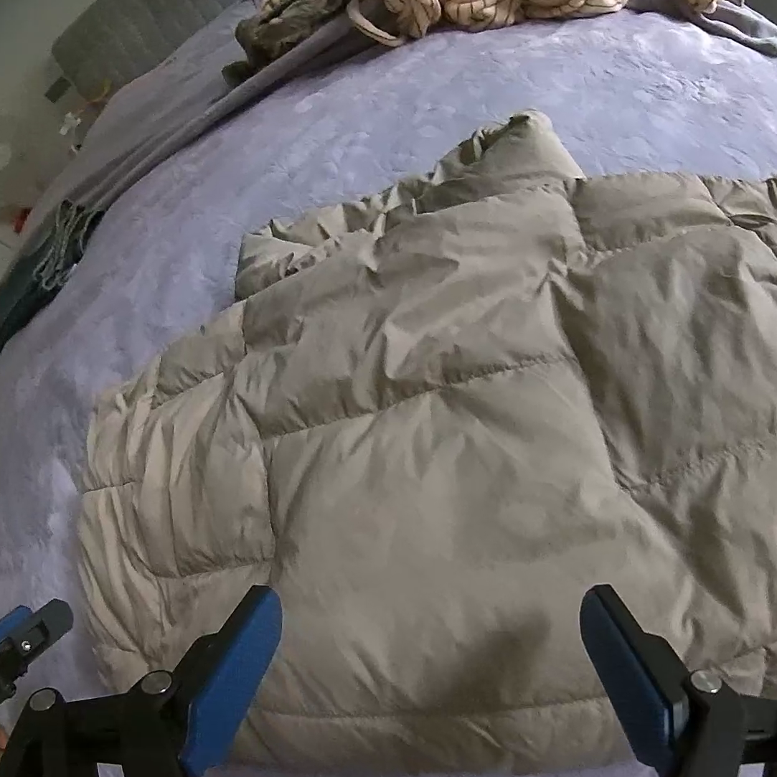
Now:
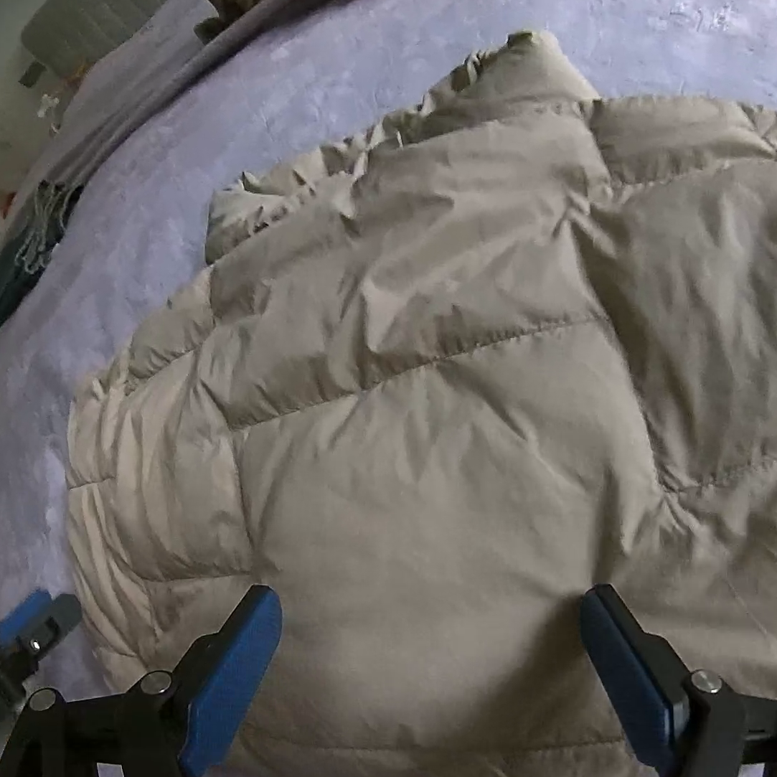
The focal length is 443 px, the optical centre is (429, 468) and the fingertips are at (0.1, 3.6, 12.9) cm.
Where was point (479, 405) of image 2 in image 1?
[472, 421]
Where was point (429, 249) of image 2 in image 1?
[437, 300]
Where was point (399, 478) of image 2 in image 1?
[406, 477]
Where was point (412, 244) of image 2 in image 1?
[424, 295]
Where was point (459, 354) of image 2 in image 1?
[457, 383]
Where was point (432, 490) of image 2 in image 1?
[432, 485]
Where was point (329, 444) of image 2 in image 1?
[351, 450]
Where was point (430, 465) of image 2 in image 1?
[431, 467]
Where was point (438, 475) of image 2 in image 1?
[437, 474]
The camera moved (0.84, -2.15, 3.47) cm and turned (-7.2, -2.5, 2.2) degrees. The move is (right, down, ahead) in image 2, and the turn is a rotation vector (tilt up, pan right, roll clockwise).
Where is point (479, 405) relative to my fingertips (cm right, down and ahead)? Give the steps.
Match in image 1: (472, 421)
Lens distortion: small
Without the rotation = (472, 421) rotated by (7.2, 2.5, -2.2) degrees = (490, 361)
Parallax in y = 361 − 405 = -44 px
Pixels from centre = 361 − 468 = -107 px
Depth = (focal length × move down − pixels from centre × move ahead) ÷ parallax = (443 × (-2.15) − (-107) × 3.47) ÷ (-44) = (-952.45 − (-371.29)) ÷ (-44) = -581.16 ÷ (-44) = 13.2 cm
Right of the camera = (x − centre x) × depth ÷ focal length = (479 − 429) × 13.2 ÷ 443 = 1.5 cm
Down from the camera = (y − centre y) × depth ÷ focal length = (405 − 468) × 13.2 ÷ 443 = -1.9 cm
From the fingertips = (right, down, depth) − fingertips = (1.5, -1.9, 13.2) − (0.1, 3.6, 12.9) = (1.4, -5.5, 0.3) cm
Between the fingers? no
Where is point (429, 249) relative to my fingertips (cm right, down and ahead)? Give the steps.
Match in image 1: (437, 300)
Lens distortion: large, but it has little effect on this depth
Without the rotation = (437, 300) rotated by (7.2, 2.5, -2.2) degrees = (449, 232)
Parallax in x = 449 − 429 = 20 px
Pixels from centre = 449 − 429 = 20 px
Depth = (focal length × move right − pixels from centre × move ahead) ÷ parallax = (443 × 0.84 − 20 × 3.47) ÷ 20 = (372.12 − 69.4) ÷ 20 = 302.72 ÷ 20 = 15.1 cm
Right of the camera ≈ 0.0 cm
Down from the camera ≈ -8.2 cm
From the fingertips = (right, down, depth) − fingertips = (0.0, -8.2, 15.1) − (0.1, 3.6, 12.9) = (-0.1, -11.8, 2.2) cm
Between the fingers? no
